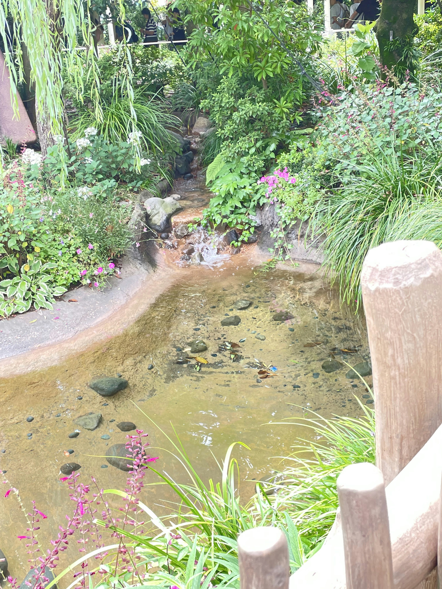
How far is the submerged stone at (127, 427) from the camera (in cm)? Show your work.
Edge pixels: (116, 426), (136, 426)
True size ≈ 14.1 cm
Size in the image = 136 - 116 = 20 px
Focal length ≈ 500 px
Distance from the camera = focal length × true size / size in the image = 500 × 14.1 / 20 = 352.5 cm
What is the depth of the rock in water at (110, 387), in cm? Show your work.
Edge pixels: (88, 384), (126, 386)
True size ≈ 31.7 cm
Size in the image = √((126 - 88)² + (386 - 384)²) = 38 px
Distance from the camera = focal length × true size / size in the image = 500 × 31.7 / 38 = 417.1 cm
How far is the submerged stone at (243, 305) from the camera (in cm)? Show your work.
Edge pixels: (233, 304), (251, 304)
True size ≈ 19.1 cm
Size in the image = 251 - 233 = 18 px
Distance from the camera = focal length × true size / size in the image = 500 × 19.1 / 18 = 530.6 cm
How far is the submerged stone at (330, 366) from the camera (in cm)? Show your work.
Edge pixels: (322, 368), (339, 362)
True size ≈ 15.5 cm
Size in the image = √((339 - 322)² + (368 - 362)²) = 18 px
Distance from the camera = focal length × true size / size in the image = 500 × 15.5 / 18 = 430.6 cm
